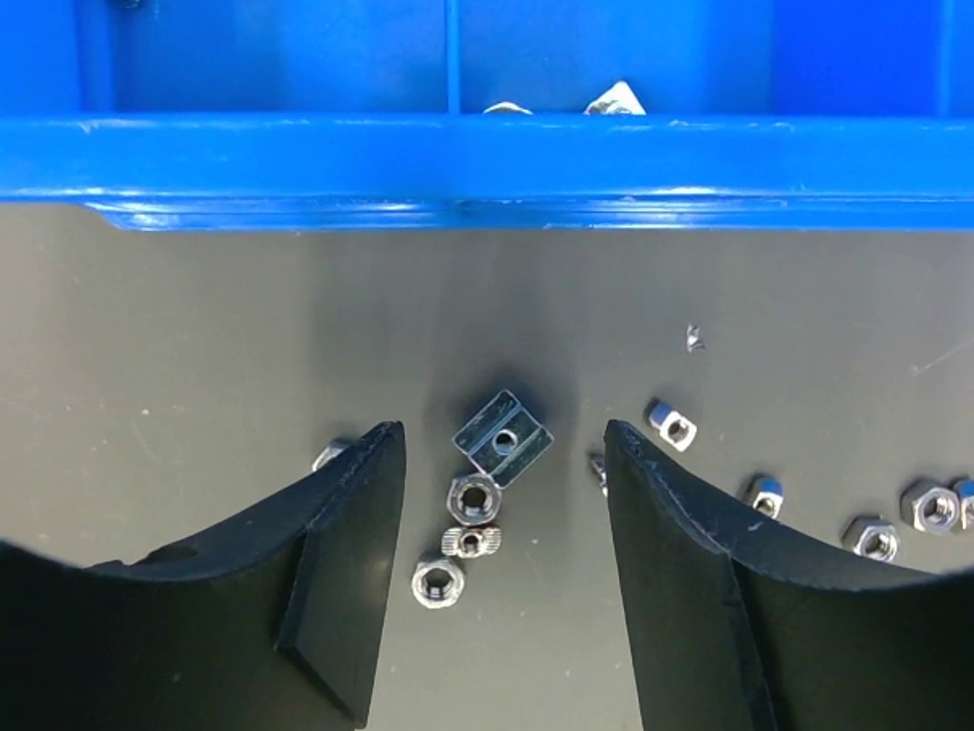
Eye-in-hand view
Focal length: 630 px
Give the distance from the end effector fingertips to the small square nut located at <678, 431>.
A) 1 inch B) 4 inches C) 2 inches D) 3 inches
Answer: C
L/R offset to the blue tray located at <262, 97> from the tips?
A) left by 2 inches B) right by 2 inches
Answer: A
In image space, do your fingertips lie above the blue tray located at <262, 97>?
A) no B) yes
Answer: A
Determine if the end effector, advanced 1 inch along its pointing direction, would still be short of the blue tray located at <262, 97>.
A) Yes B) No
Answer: A
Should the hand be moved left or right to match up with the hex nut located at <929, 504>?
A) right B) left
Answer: A
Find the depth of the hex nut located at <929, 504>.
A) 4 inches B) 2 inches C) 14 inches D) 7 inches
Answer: D
